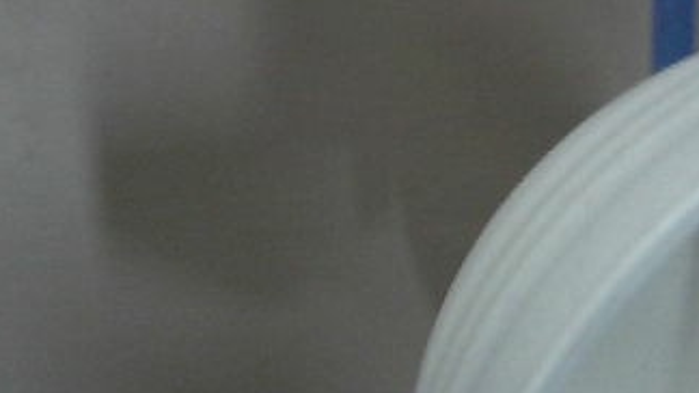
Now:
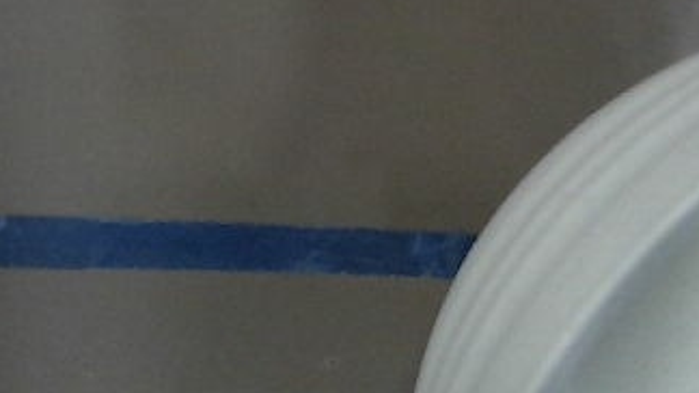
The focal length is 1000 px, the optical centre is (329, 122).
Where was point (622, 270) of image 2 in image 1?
moved
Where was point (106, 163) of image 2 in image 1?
out of view
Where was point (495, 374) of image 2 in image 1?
moved
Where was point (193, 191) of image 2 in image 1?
out of view
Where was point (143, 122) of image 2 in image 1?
out of view
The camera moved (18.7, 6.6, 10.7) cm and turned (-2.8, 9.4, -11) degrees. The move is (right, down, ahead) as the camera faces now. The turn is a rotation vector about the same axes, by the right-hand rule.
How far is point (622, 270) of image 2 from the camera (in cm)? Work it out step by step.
In image 1: it moved, so can't triangulate
Depth by eye ~ 11.9 cm
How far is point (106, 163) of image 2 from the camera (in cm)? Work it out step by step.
In image 1: out of view, so can't triangulate
Depth by eye ~ 17.9 cm
